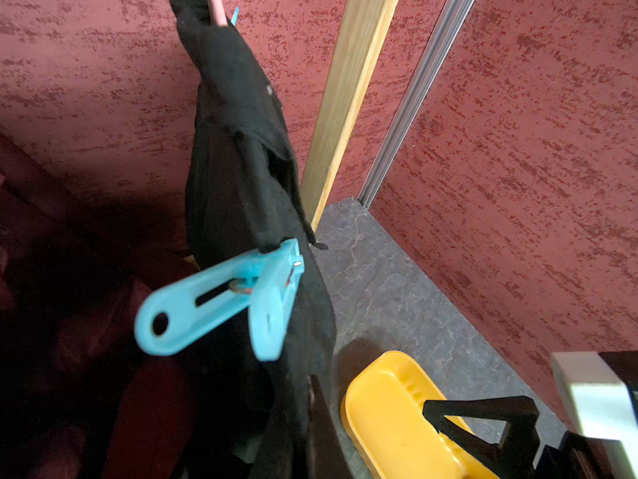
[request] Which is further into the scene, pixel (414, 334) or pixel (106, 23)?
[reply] Probably pixel (414, 334).
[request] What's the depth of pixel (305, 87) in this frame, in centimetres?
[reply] Estimated at 44 centimeters.
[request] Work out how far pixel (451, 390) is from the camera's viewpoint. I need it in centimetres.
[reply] Pixel (451, 390) sits about 55 centimeters away.
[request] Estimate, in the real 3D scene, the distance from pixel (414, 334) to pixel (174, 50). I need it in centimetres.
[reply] Looks like 62 centimeters.
